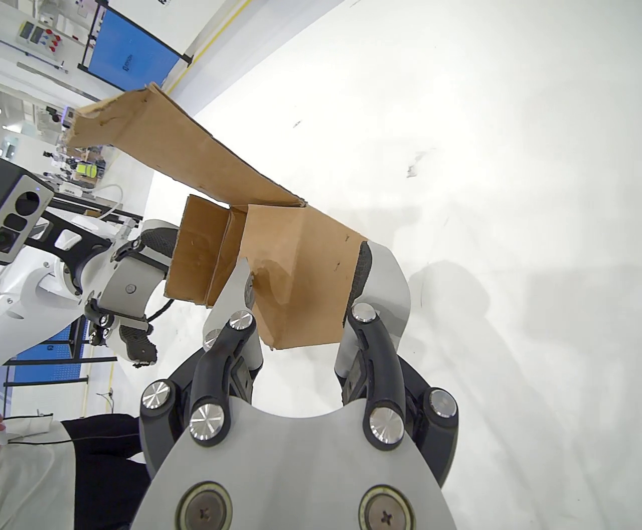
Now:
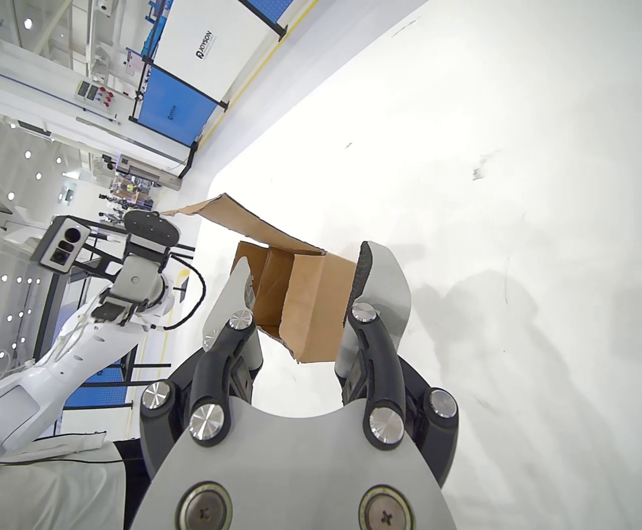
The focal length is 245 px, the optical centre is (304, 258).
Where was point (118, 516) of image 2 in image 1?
[68, 494]
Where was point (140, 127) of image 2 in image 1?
[90, 77]
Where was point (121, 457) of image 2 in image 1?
[70, 437]
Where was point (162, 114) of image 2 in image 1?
[117, 63]
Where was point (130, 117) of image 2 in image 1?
[79, 65]
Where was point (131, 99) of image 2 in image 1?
[81, 45]
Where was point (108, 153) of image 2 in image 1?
[53, 105]
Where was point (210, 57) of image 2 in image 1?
[174, 4]
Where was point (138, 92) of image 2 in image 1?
[90, 37]
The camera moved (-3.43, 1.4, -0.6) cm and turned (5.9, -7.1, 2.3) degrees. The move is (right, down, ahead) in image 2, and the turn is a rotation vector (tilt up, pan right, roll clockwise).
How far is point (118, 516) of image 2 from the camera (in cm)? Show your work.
Same point in image 1: (68, 494)
Lens distortion: too large to triangulate
Estimated depth ≈ 58.2 cm
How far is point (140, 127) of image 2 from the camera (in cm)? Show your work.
Same point in image 1: (90, 77)
Lens distortion: too large to triangulate
Estimated depth ≈ 352.0 cm
